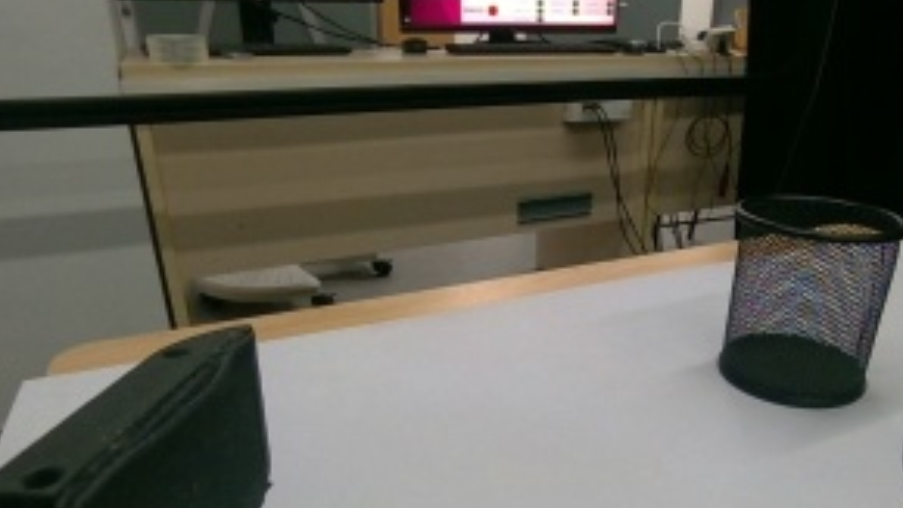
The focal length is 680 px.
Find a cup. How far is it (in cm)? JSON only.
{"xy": [820, 244], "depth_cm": 33.5}
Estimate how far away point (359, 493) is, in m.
0.30
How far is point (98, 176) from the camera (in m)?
1.24
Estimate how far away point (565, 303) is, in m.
0.51
